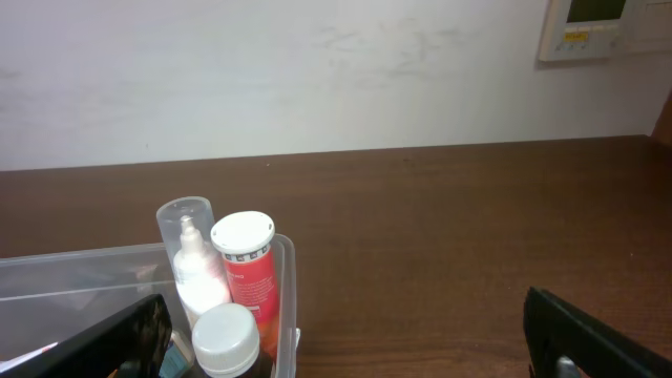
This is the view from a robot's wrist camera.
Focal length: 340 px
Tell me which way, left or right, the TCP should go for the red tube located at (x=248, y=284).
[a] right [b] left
b

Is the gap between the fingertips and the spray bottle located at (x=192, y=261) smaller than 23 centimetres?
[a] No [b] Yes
b

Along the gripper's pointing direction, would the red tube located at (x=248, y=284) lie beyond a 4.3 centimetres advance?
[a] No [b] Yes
b

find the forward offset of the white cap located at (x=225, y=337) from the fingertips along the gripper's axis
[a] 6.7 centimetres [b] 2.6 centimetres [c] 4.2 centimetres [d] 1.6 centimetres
c

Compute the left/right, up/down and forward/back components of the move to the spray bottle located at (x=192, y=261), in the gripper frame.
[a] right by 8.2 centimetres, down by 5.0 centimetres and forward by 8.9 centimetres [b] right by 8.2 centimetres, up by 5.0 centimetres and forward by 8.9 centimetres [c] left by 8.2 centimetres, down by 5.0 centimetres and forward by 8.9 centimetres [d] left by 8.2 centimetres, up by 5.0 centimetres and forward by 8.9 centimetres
c

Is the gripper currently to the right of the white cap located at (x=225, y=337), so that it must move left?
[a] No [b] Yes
b

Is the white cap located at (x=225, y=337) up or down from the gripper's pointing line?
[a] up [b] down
b

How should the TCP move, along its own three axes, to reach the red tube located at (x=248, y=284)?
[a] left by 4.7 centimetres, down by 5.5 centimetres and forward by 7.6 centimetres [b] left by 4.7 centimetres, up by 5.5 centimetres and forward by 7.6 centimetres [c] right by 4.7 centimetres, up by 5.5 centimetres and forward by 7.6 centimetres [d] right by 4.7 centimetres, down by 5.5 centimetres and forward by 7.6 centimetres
a

